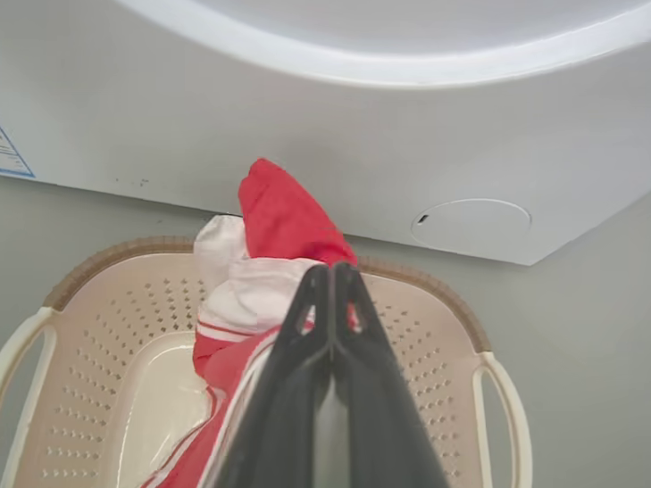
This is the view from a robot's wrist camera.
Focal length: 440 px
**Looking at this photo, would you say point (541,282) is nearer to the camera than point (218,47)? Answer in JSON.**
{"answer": false}

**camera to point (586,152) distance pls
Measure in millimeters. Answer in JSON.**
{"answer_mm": 323}

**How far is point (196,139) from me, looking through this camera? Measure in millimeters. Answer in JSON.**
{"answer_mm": 358}

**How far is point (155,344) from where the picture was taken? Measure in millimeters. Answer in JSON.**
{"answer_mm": 409}

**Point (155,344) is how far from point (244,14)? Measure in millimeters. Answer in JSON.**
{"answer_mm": 291}

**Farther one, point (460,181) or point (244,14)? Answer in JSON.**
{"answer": "point (460,181)"}

